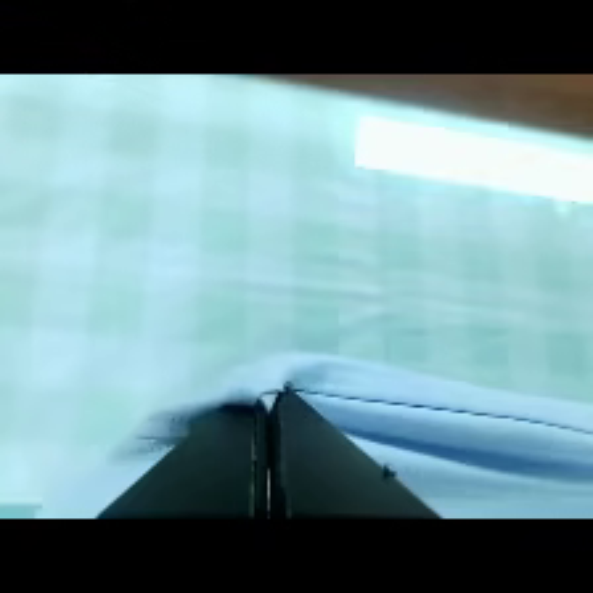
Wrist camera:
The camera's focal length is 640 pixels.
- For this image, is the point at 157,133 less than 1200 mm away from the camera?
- Yes.
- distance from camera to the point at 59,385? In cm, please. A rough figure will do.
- I'd say 44 cm.
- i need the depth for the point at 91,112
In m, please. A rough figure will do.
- The depth is 0.51 m.
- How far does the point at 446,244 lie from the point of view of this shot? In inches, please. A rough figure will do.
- Looks like 22 in.
